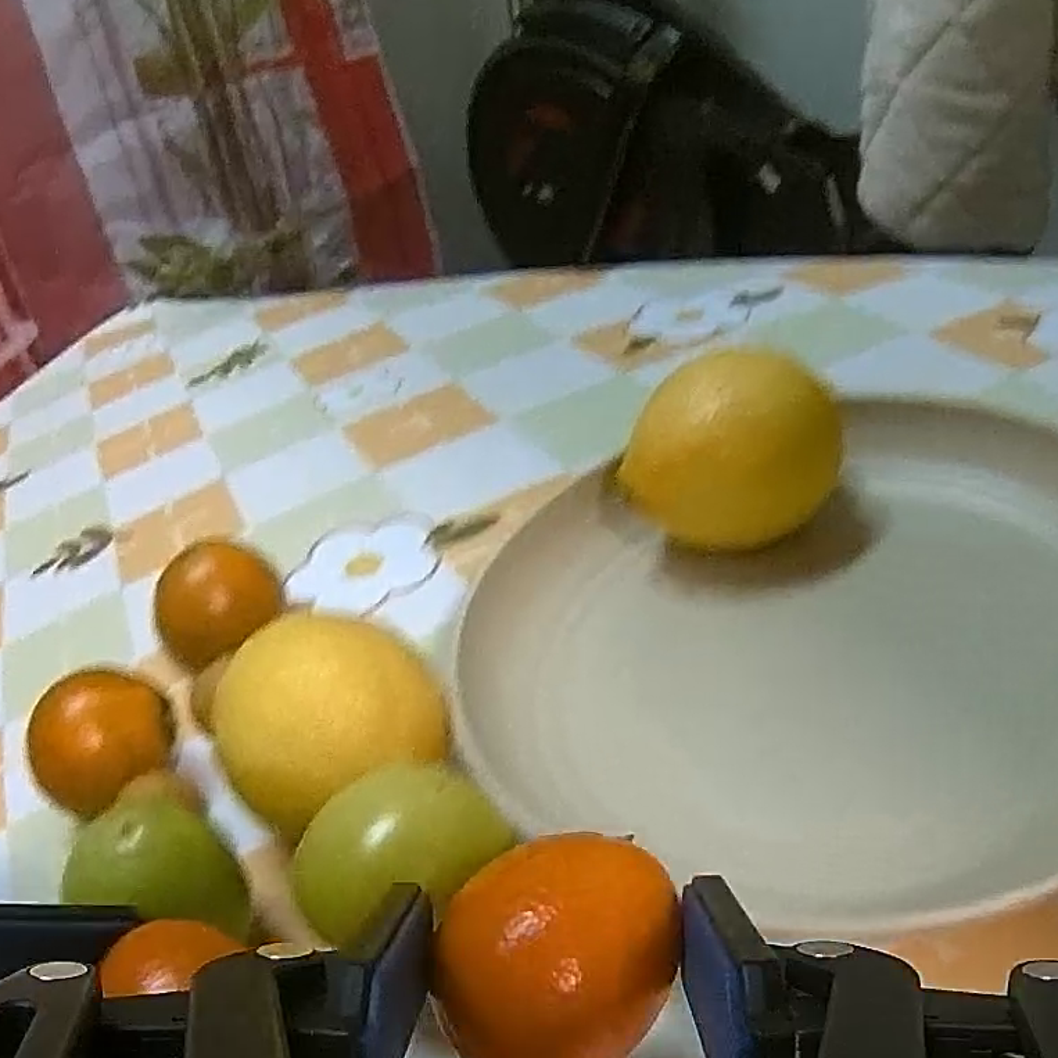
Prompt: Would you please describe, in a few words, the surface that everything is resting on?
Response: Table with a checked, floral tablecloth

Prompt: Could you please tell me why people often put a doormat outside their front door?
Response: It lets people wipe dirt and water off their shoes before coming inside.

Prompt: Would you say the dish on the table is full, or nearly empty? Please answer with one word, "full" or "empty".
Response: Empty

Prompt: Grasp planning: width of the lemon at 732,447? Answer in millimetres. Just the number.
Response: 62

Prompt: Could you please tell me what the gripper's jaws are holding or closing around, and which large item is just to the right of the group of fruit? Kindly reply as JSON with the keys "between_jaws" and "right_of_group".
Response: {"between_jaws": "orange fruit", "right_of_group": "plate"}

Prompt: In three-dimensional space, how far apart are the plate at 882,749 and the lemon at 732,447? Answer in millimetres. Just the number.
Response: 90

